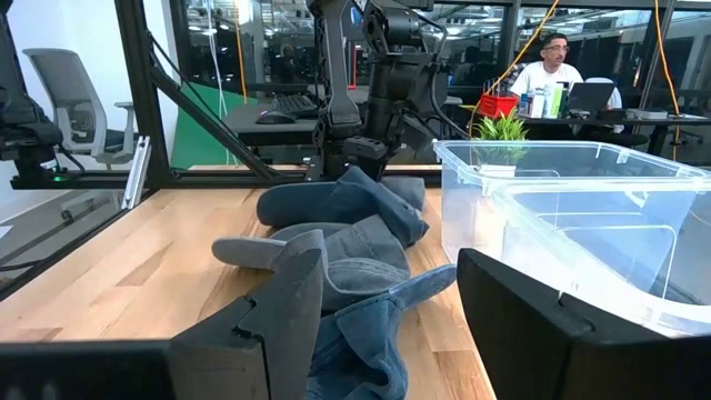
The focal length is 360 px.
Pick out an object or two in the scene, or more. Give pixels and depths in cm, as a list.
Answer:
- table (167, 256): 48.1 cm

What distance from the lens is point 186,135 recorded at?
2751 millimetres

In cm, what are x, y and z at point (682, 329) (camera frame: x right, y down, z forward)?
(13.8, 5.6, 15.3)

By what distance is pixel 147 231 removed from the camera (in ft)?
1.811

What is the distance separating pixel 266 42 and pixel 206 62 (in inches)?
24.83

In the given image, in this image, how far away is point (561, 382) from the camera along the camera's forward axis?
6.0 centimetres

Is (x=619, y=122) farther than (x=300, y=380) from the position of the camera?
Yes

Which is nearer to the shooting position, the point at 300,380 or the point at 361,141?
the point at 300,380

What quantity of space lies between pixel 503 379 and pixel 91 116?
2.846m

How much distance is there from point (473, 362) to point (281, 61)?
11.875ft

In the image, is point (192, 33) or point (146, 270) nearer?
point (146, 270)

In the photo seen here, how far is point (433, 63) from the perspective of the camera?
0.479 meters

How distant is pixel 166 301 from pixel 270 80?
347.1 centimetres

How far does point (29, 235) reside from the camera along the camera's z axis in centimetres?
212.5

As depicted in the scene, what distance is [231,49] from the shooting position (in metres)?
3.465

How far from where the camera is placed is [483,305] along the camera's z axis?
0.285 ft

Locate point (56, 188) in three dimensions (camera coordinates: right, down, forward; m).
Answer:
(-0.615, -0.024, 0.710)

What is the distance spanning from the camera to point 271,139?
109.3 cm
